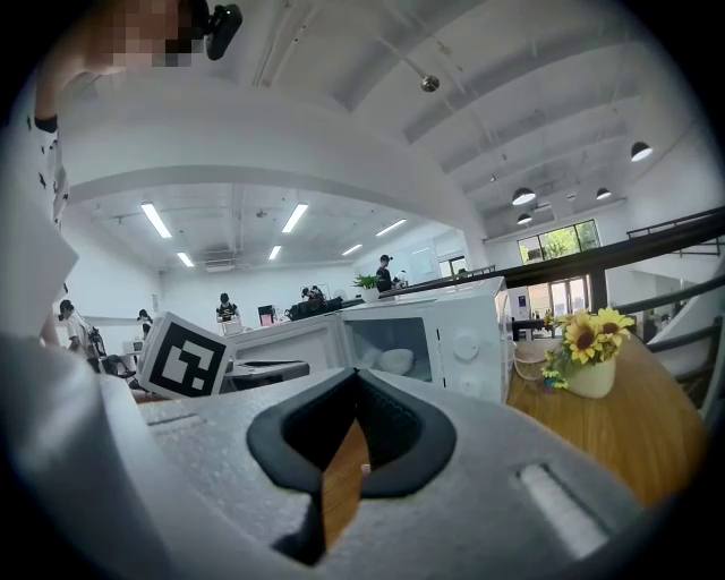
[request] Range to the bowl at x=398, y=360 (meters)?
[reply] 0.448
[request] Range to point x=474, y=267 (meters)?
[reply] 4.493
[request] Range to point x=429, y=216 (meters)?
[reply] 2.971
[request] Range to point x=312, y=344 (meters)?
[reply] 0.485
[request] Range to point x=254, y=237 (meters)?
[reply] 4.660
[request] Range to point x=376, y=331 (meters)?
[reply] 0.661
